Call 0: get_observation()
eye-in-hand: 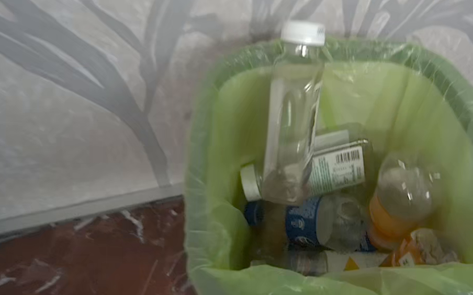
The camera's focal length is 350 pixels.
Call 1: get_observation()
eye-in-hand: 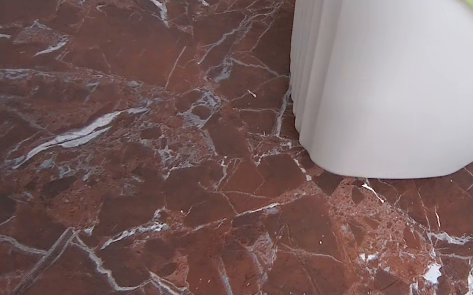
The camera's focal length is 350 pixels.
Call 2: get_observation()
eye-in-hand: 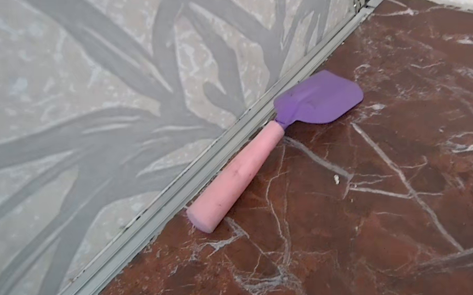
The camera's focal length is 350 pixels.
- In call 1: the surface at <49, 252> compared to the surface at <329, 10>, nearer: surface at <329, 10>
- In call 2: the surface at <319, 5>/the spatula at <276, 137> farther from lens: surface at <319, 5>
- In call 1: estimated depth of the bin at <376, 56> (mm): 181
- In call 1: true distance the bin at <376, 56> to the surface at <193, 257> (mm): 235
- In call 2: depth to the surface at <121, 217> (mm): 381
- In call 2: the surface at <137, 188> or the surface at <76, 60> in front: surface at <76, 60>
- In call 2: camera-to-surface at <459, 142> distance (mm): 277
